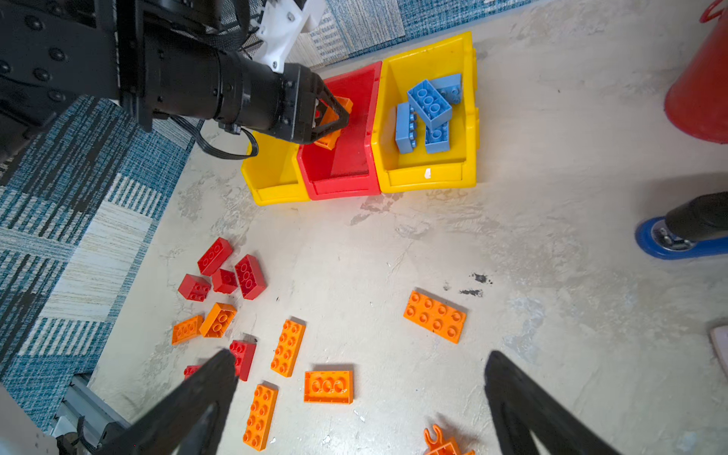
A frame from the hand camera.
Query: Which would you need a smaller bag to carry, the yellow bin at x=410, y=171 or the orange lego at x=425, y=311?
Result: The orange lego
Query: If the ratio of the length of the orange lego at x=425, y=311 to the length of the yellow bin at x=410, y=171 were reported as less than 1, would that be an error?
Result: No
